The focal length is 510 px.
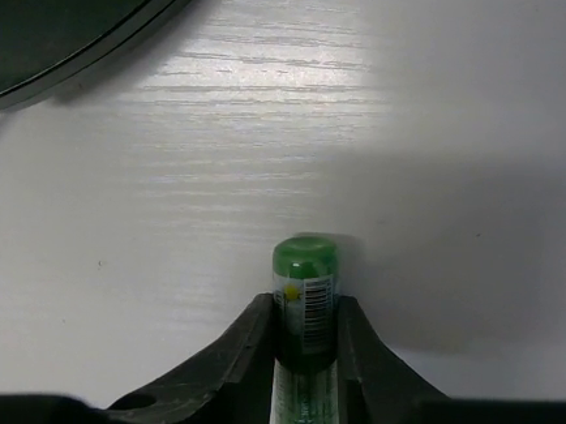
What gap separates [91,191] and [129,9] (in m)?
0.06

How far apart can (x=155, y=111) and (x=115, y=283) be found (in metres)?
0.06

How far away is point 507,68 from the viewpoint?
0.12 metres

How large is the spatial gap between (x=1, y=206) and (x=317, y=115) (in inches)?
4.03

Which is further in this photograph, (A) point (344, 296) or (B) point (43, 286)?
(B) point (43, 286)

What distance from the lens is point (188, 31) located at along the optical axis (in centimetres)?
13.7

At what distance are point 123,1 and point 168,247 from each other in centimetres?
6.7

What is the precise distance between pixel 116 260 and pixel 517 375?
12.4cm

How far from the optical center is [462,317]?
139 mm

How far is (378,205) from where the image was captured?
137 millimetres

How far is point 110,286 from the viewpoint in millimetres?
163

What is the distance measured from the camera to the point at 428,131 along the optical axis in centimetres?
12.9

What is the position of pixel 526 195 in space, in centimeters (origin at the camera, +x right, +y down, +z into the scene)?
(6.3, -0.4, 12.7)

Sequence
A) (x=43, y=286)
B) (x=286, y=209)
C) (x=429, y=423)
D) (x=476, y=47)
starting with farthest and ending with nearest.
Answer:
(x=43, y=286)
(x=286, y=209)
(x=476, y=47)
(x=429, y=423)

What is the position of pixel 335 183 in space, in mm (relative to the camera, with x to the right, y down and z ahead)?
(14, -8, 138)

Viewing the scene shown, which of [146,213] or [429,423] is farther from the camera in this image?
[146,213]

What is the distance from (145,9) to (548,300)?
0.409 ft

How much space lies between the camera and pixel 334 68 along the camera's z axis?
5.15 inches

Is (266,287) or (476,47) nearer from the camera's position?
(476,47)

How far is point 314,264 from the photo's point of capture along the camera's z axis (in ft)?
0.43

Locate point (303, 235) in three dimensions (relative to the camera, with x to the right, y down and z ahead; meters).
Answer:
(0.006, 0.007, 0.144)

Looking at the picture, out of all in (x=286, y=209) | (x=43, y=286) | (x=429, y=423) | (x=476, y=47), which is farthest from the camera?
(x=43, y=286)

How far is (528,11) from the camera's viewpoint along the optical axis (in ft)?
0.39
